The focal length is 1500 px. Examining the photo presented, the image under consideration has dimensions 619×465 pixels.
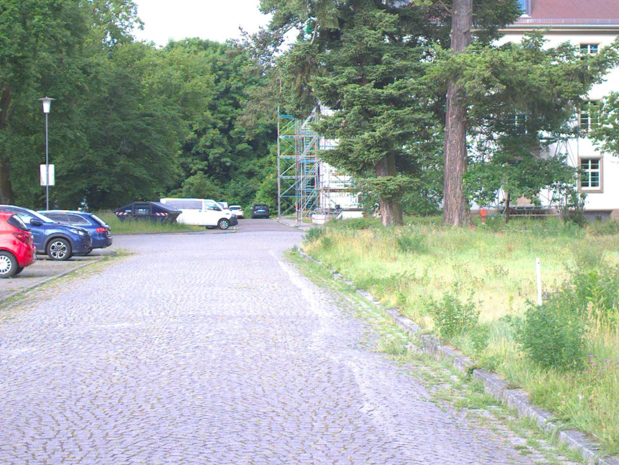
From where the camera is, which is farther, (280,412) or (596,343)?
(596,343)

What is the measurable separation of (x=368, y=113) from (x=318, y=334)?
36708mm

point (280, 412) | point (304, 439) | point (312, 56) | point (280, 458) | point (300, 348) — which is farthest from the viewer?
point (312, 56)

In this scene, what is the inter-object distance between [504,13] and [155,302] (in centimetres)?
3444

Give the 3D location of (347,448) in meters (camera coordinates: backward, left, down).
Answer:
(-9.61, -0.24, 1.37)

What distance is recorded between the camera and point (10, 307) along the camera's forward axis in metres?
24.7

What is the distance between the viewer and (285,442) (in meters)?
9.83

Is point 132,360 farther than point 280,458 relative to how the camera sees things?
Yes

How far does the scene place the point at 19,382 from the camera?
13.3 m

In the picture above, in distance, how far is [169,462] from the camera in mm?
8974

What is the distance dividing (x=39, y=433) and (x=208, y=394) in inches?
85.2

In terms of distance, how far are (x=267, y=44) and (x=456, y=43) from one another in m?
7.55

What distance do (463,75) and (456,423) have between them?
4122 cm

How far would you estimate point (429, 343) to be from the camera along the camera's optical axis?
17.3 m

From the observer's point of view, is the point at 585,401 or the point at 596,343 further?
the point at 596,343

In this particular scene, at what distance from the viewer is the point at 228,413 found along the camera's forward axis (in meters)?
11.0

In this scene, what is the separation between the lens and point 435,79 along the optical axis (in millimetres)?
52026

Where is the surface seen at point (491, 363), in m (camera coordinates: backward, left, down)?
(-13.95, -1.69, 1.21)

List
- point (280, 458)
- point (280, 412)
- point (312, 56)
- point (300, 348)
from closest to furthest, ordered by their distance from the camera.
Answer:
point (280, 458) < point (280, 412) < point (300, 348) < point (312, 56)

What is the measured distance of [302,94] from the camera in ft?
187

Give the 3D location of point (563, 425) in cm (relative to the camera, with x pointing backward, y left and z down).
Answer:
(-1028, -174, 130)

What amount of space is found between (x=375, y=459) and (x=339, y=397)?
2.93 metres

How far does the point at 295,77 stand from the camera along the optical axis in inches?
2268
